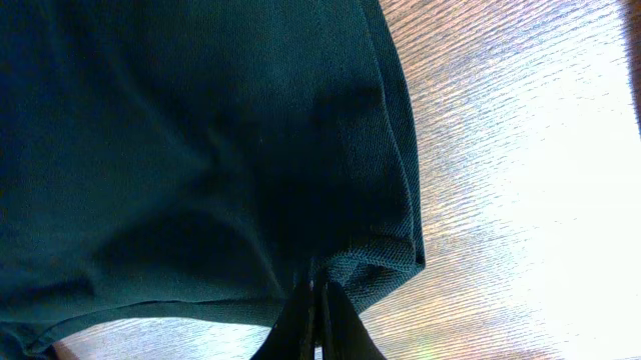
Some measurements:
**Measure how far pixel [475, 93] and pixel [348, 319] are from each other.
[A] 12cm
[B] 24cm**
[A]

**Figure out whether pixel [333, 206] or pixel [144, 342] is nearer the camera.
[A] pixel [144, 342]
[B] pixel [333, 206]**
[B]

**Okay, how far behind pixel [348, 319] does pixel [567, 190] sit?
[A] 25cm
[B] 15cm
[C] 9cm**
[C]

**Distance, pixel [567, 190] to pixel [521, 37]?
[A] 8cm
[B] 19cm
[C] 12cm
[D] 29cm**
[A]

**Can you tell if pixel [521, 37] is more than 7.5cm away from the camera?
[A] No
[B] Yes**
[B]

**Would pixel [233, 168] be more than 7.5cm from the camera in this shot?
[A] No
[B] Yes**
[B]

